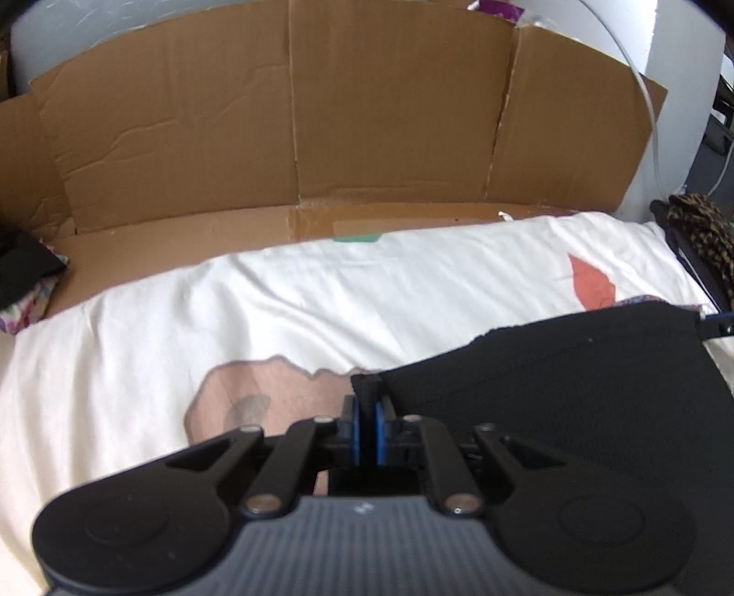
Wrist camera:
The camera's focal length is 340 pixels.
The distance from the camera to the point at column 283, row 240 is 30.2 cm.
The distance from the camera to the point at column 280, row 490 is 6.1 cm.
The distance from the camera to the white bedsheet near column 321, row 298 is 22.2 cm.
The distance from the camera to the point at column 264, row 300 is 21.7 cm.
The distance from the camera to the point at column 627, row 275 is 26.8 cm.
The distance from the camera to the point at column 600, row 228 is 30.2 cm.
